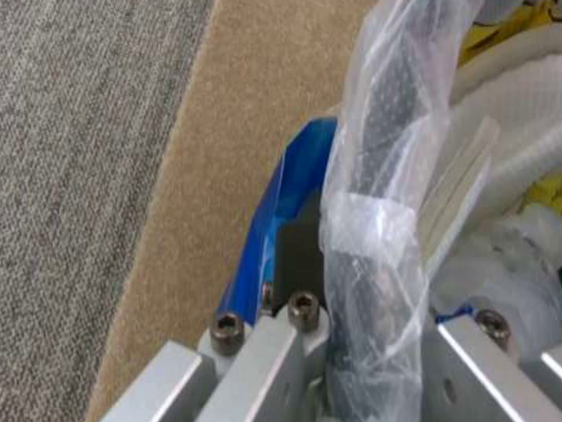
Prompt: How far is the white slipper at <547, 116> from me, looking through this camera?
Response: About 146 millimetres

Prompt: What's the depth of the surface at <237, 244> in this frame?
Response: About 377 millimetres

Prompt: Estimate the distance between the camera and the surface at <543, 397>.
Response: About 68 millimetres

